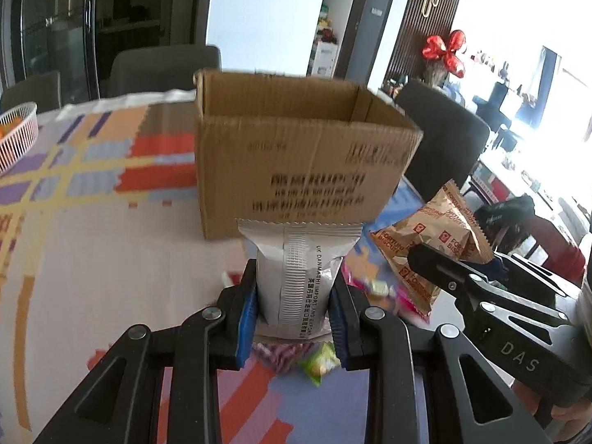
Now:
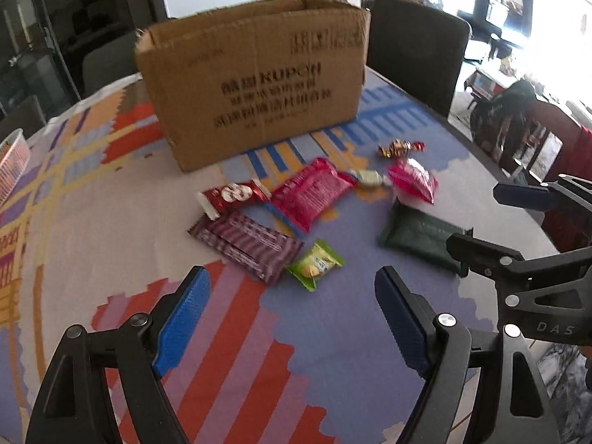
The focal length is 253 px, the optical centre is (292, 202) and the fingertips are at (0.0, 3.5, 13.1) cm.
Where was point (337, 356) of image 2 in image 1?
[328, 434]
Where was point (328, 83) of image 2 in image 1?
[365, 192]
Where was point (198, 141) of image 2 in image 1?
[231, 218]
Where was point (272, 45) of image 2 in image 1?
[331, 151]
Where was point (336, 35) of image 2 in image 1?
[388, 152]
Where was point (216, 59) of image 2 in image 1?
[276, 152]
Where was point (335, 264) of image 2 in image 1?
[339, 364]
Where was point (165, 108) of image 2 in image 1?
[210, 179]
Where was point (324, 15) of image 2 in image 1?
[386, 133]
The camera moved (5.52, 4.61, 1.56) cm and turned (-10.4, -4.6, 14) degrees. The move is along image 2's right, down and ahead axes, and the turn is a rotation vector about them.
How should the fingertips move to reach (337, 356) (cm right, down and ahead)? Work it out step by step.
Match in image 1: (328, 434)
Lens distortion: too large to triangulate
Estimated depth: about 15.9 cm
Right of the camera: about 3.3 cm
Down from the camera: about 11.3 cm
From the fingertips = (right, down, depth) - fingertips = (3.3, 11.3, 15.9) - (0.0, 3.5, 13.1) = (3.3, 7.8, 2.8) cm
Between the fingers? no
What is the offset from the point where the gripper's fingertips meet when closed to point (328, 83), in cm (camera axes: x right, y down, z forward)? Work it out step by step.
Match in image 1: (365, 192)
Lens distortion: small
Without the rotation = (365, 192) rotated by (10.4, 4.6, -14) degrees = (379, 123)
Parallax in x = 379 - 328 = 51 px
Pixels from centre = 379 - 292 = 87 px
Depth = (focal length * move right - pixels from centre * move ahead) / parallax = (253 * 5.52 - 87 * 1.56) / 51 = (1396.56 - 135.72) / 51 = 1260.84 / 51 = 24.7 cm
Right of the camera: about 3.9 cm
Down from the camera: about -12.8 cm
From the fingertips = (right, down, depth) - fingertips = (3.9, -12.8, 24.7) - (0.0, 3.5, 13.1) = (3.9, -16.3, 11.6) cm
Between the fingers? no
